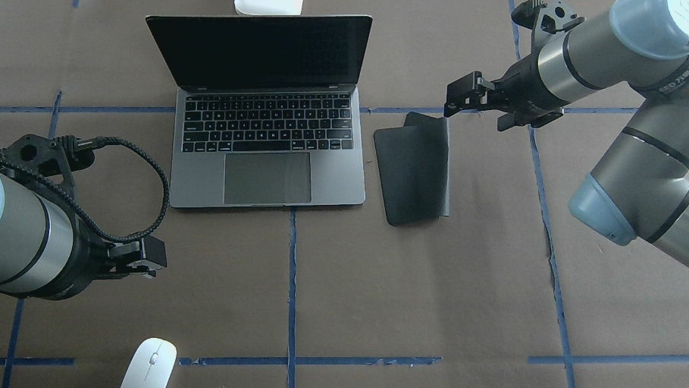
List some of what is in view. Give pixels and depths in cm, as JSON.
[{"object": "black mouse pad", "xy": [414, 156], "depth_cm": 86.2}, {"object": "grey laptop", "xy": [267, 113], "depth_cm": 89.0}]
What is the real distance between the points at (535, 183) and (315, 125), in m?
0.367
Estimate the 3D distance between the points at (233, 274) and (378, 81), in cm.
41.0
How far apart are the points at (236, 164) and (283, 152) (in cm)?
7.9
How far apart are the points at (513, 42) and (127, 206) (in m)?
0.720
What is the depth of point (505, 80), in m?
0.659
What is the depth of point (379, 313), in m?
0.784
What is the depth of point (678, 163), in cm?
53.7
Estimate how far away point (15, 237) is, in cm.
34.8
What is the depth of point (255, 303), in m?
0.786
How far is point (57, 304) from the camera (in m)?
0.783
